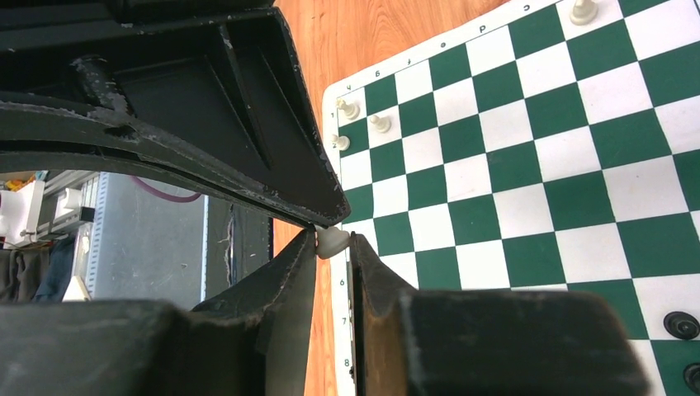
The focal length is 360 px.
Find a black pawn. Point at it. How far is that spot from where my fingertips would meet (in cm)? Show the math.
Where the fingertips would meet: at (332, 239), depth ≈ 14.9 cm
Black pawn: at (681, 325), depth ≈ 20.4 cm
Forward = object depth − fingertip depth = 20.4 − 14.9 = 5.5 cm
Right of the fingertips ≈ 20.0 cm
Down from the fingertips ≈ 5.7 cm
Straight-line distance = √(forward² + right² + down²) = √(5.5² + 20.0² + 5.7²) = 21.5 cm
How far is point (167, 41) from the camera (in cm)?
10.3
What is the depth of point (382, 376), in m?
0.040
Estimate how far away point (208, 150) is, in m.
0.114
